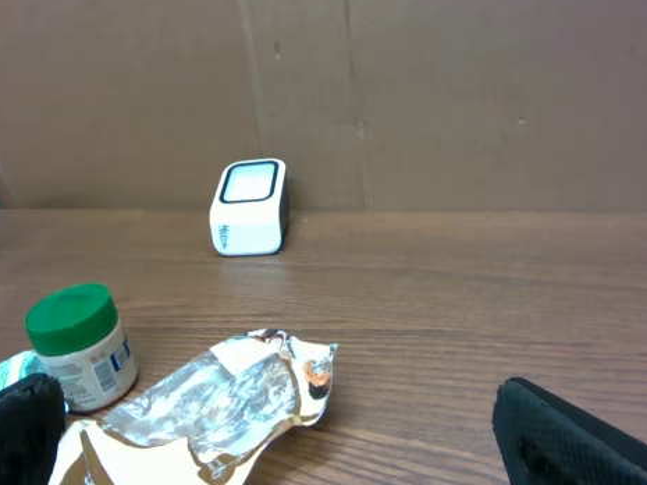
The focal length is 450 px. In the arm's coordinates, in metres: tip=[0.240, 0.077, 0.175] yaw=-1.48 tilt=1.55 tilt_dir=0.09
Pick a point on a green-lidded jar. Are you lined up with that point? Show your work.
Green-lidded jar: at (73, 324)
Where the gripper would land, going straight down: below the image
Error right in the image ≈ -0.171 m
Error up in the image ≈ 0.196 m
Image right, in the arm's axes = (cos(yaw), sin(yaw)) = (cos(-1.48), sin(-1.48)) = (0.091, -0.996)
Image up, in the arm's axes = (-sin(yaw), cos(yaw)) = (0.996, 0.091)
Move = error right * image right + error up * image up = -0.171 * (0.091, -0.996) + 0.196 * (0.996, 0.091) = (0.180, 0.188) m
Target = tip + move = (0.240, 0.077) + (0.180, 0.188) = (0.420, 0.265) m
Length of the move = sqrt(0.180^2 + 0.188^2) = 0.260 m
Lined up (within 0.02 m)? 0.260 >= 0.02, so no
